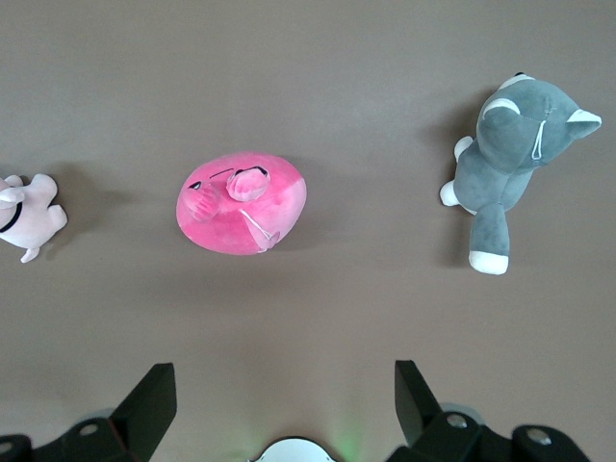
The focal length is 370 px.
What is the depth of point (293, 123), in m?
0.596
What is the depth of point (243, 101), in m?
0.591
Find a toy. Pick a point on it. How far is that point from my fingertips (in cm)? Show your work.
Where the fingertips would meet: pixel (285, 368), depth ≈ 16.4 cm
Toy: pixel (241, 202), depth ≈ 46.9 cm
Forward = object depth - fingertip depth = 46.9 - 16.4 = 30.5 cm
Right of the fingertips ≈ -7.6 cm
Down from the fingertips ≈ -9.7 cm
Total distance = √(forward² + right² + down²) = √(30.5² + (-7.6)² + (-9.7)²) = 32.9 cm
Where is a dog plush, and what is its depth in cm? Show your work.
Pixel: (29, 221)
Edges: (33, 178), (33, 258)
Apparent size = 258 - 178 = 80 px
Real size ≈ 13.5 cm
Depth = focal length · real size / apparent size = 370 · 13.5 / 80 = 62.4 cm
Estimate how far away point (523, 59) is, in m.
0.564
